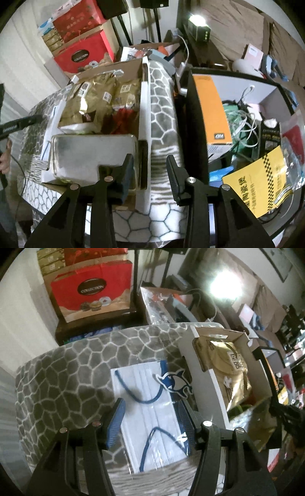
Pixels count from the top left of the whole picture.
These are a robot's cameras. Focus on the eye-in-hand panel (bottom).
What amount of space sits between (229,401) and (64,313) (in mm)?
631

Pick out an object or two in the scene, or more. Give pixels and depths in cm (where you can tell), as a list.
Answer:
- clear wrapper [150, 410]
- white cardboard box [211, 397]: 14.3 cm

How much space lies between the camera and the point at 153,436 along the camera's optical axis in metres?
0.157

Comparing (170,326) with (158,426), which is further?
(170,326)

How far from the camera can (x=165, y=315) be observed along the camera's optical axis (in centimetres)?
51.1

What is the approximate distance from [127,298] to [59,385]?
47.0 cm

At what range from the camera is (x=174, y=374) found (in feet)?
0.665

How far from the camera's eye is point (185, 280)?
0.684 metres

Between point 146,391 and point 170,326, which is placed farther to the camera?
point 170,326

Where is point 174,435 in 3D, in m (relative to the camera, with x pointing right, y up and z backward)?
(0.036, -0.101, -0.161)

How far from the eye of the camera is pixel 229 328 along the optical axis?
1.368 feet

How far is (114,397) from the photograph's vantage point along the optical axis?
0.171 metres

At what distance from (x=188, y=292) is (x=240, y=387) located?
0.719 metres

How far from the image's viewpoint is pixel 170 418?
17.2 centimetres

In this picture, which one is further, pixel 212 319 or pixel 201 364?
pixel 212 319

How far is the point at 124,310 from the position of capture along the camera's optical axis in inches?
20.23

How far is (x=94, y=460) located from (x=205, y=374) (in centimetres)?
15.8

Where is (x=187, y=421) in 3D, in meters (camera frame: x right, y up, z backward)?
(0.029, -0.041, -0.086)
